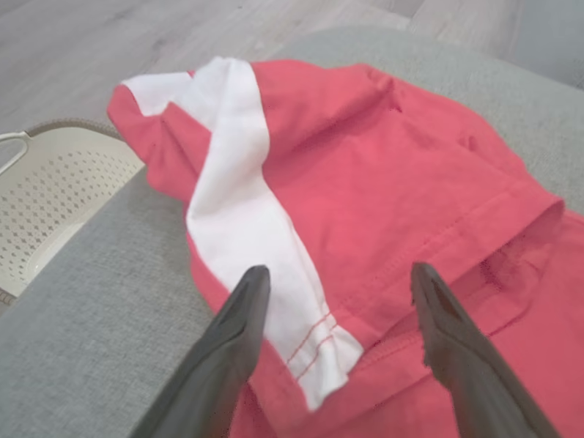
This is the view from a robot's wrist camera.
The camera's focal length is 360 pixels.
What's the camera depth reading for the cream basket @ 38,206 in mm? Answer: ~570 mm
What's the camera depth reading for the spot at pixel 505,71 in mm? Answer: ~242 mm
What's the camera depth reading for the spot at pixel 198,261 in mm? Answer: ~122 mm
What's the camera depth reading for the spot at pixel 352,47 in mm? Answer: ~267 mm
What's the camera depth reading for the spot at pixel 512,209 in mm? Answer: ~126 mm
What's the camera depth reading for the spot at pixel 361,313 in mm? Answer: ~117 mm
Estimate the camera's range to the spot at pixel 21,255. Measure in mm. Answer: ~551 mm
